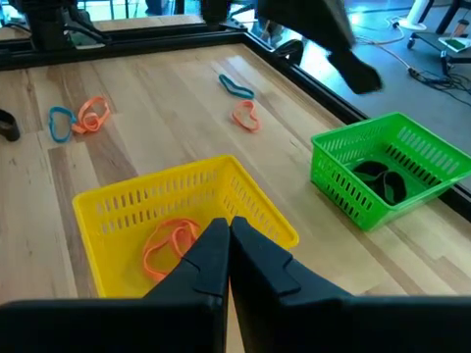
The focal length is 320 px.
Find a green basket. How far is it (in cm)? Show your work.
Location: (388, 138)
Endpoints: (323, 192), (436, 136)
Apparent size = √((436 − 323)² + (192 − 136)²) = 126 px
Actual size ≈ 15.1 cm
Depth = focal length × actual size ÷ apparent size = 320 × 15.1 ÷ 126 = 38.3 cm
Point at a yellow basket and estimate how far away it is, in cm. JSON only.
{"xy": [205, 190], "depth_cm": 32.0}
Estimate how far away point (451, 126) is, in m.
2.08
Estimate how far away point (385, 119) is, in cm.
38.8
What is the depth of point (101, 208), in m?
0.27
